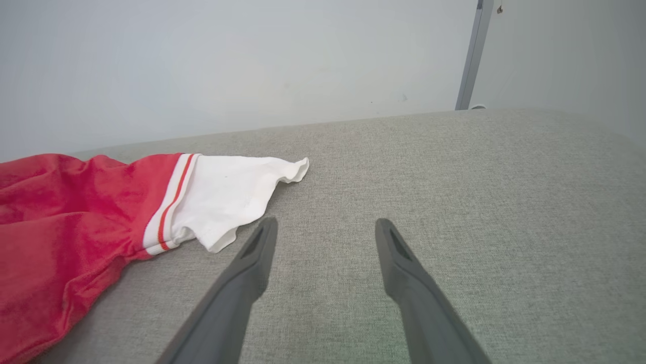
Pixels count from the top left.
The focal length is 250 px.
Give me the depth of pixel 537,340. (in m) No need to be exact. ~0.13 metres.
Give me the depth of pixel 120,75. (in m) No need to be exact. ~0.46 metres.
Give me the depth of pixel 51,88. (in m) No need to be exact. ~0.47 metres.
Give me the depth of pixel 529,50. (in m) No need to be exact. ~0.47 metres.
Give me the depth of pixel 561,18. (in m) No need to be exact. ~0.43 metres.
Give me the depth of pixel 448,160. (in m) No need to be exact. ~0.24 metres.
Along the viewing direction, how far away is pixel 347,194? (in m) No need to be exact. ~0.22 metres.
